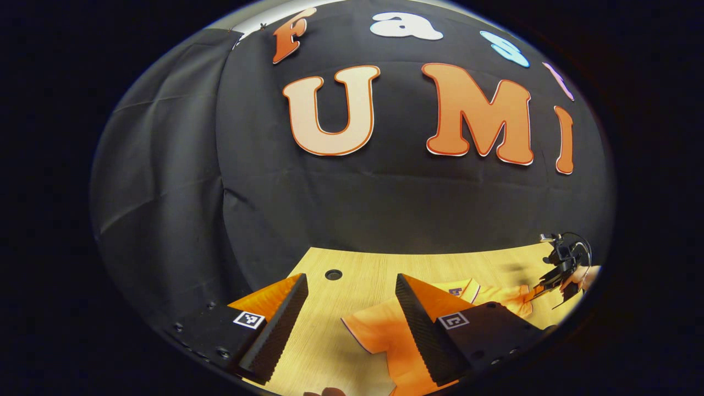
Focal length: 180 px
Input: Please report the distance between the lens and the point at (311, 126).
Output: approximately 54.6 centimeters
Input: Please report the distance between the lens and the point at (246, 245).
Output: approximately 63.7 centimeters
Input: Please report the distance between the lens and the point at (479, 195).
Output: approximately 43.5 centimeters
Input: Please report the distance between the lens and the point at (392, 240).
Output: approximately 58.4 centimeters
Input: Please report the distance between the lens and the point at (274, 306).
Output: approximately 8.9 centimeters
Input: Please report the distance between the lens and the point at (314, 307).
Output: approximately 38.4 centimeters
